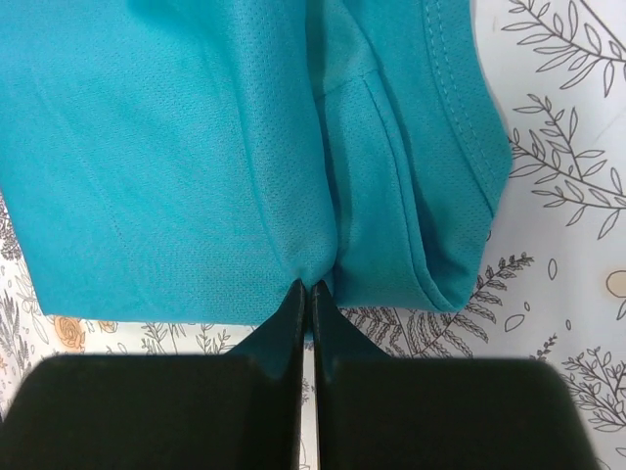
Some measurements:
Looking through the camera, point column 174, row 413 is about 3cm away.
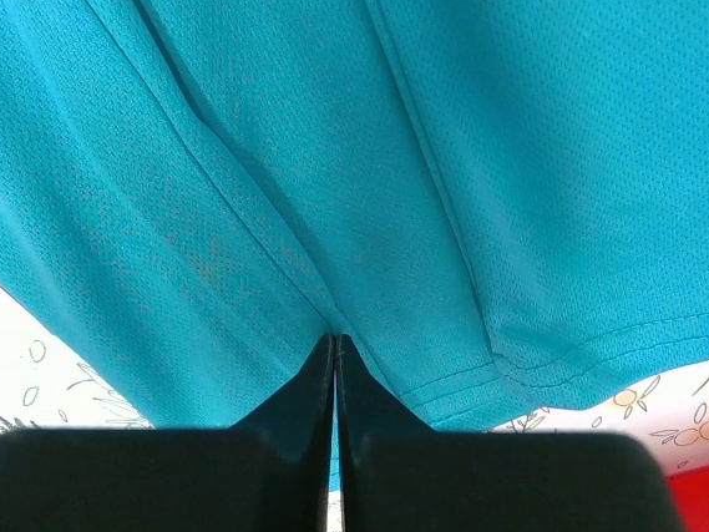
Looking through the camera, point column 700, row 405 is about 18cm away.
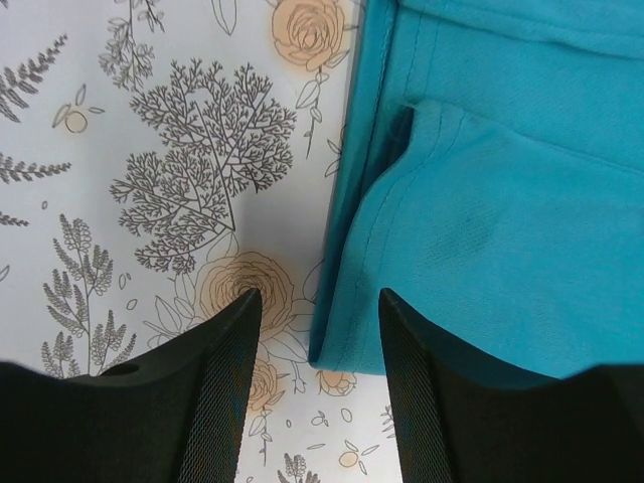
Looking through the camera, point column 318, row 143 is about 15cm away.
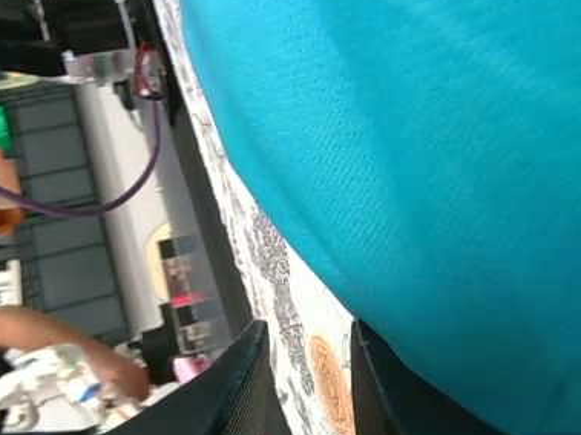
Looking through the camera, point column 315, row 22 is about 11cm away.
